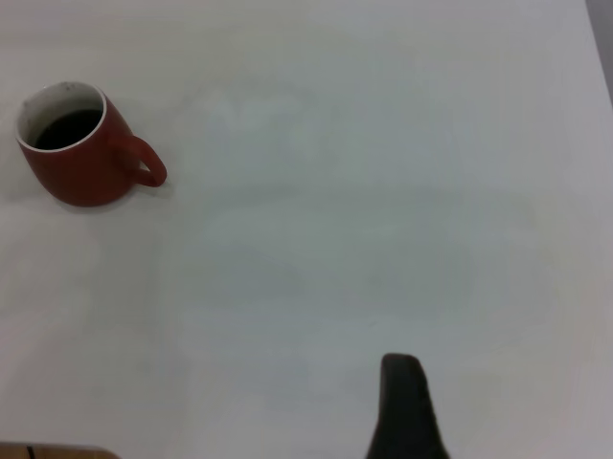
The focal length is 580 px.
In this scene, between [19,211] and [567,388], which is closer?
[567,388]

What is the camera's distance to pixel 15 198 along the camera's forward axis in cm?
58.0

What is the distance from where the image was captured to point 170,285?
1.736 feet

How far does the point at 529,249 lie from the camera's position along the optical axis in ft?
1.774

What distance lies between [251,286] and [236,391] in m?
0.095

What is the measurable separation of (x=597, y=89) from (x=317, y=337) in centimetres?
41.1

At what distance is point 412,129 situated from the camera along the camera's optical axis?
0.610m

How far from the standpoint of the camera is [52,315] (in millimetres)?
519

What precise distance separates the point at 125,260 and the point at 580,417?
411mm

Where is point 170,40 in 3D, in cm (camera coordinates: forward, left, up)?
(67.8, 15.1, 22.5)

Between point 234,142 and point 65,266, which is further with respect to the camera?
point 234,142

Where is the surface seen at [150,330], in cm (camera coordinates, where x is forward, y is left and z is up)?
(50.8, 13.1, -8.4)

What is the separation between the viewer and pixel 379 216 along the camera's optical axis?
560mm

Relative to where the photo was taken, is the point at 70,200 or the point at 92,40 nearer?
the point at 70,200

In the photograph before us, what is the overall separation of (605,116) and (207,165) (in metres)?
0.417

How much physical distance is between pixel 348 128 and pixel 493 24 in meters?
0.229

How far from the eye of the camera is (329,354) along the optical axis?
495 mm

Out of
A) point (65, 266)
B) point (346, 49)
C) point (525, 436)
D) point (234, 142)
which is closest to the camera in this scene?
point (525, 436)

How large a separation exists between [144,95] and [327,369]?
14.24 inches

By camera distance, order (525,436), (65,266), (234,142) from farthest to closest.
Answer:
(234,142), (65,266), (525,436)

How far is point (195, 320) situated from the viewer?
51.2 centimetres

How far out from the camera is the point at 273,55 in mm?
665

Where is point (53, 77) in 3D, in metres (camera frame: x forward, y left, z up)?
(0.653, 0.275, 0.174)
